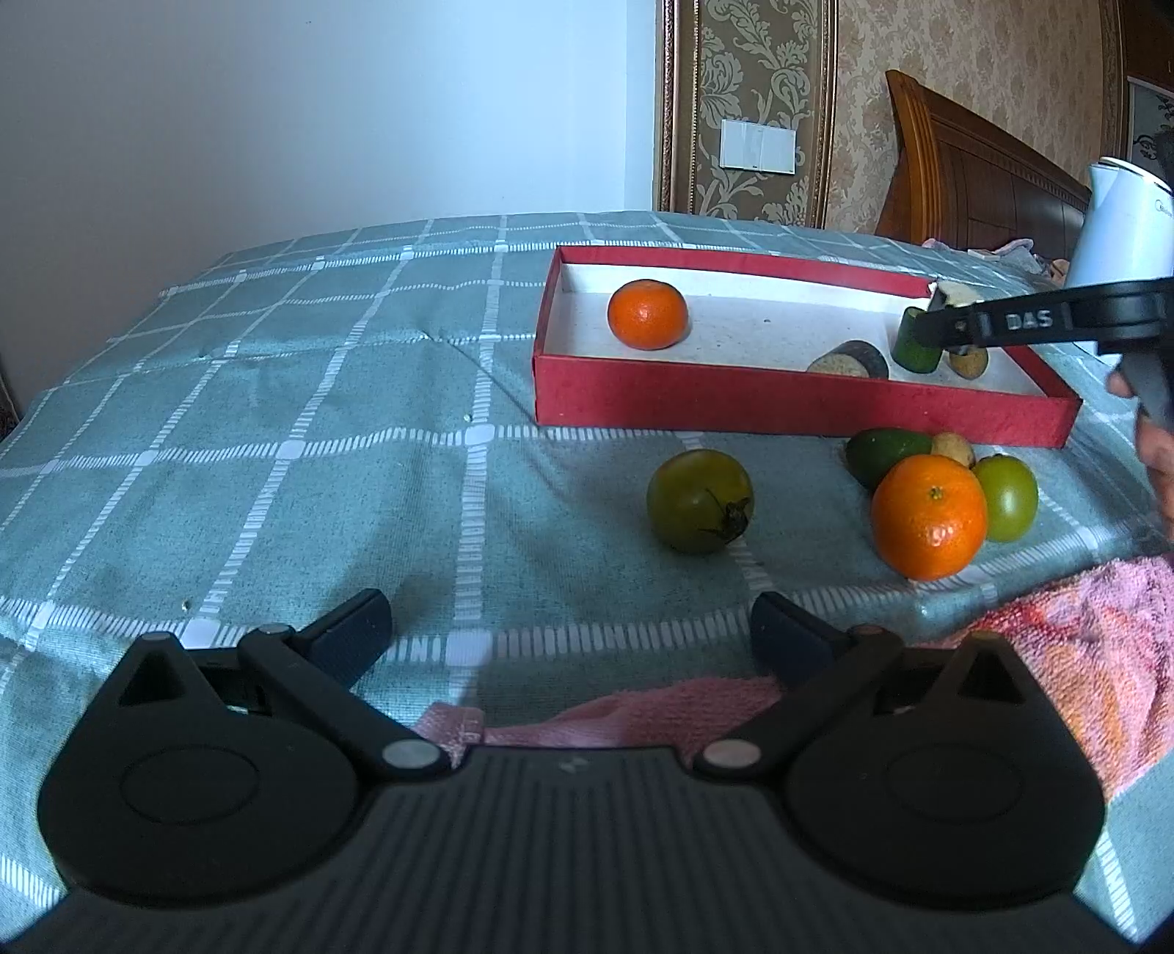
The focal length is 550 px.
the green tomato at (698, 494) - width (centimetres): 3.4
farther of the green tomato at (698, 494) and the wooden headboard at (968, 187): wooden headboard
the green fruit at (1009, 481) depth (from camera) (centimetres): 16.2
